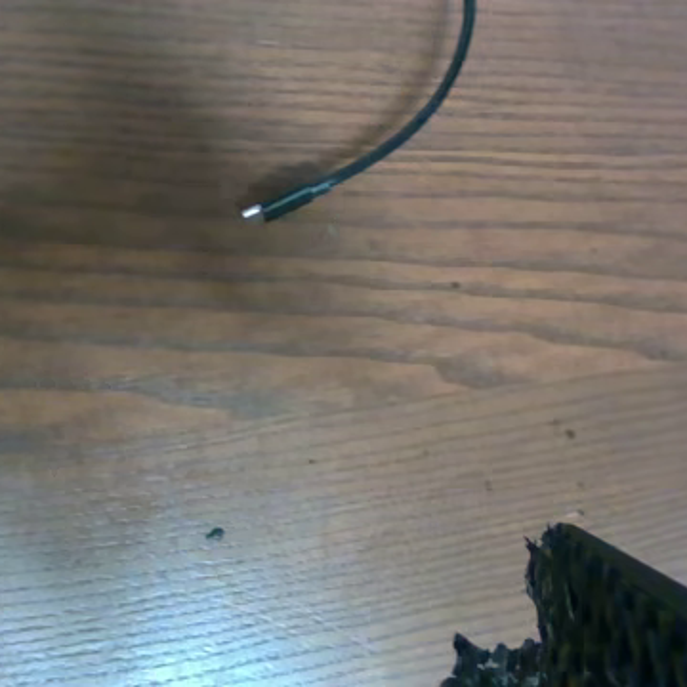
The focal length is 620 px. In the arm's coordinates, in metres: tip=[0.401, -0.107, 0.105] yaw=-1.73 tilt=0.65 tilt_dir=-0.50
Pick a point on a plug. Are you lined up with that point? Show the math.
Plug: pixel (252, 212)
Going straight down, the gripper lands at: (164, 496)
Error right in the picture: about 0.027 m
Error up in the picture: about 0.097 m
Picture right, in the arm's axes = (cos(yaw), sin(yaw)) = (cos(-1.73), sin(-1.73)) = (-0.159, -0.987)
Picture up, in the arm's axes = (-sin(yaw), cos(yaw)) = (0.987, -0.159)
Move = error right * picture right + error up * picture up = 0.027 * (-0.159, -0.987) + 0.097 * (0.987, -0.159) = (0.091, -0.042) m
New position = tip + move = (0.401, -0.107) + (0.091, -0.042) = (0.492, -0.149) m
Length of the move = sqrt(0.091^2 + (-0.042)^2) = 0.100 m
Lined up (within 0.02 m)? 0.100 >= 0.02, so no
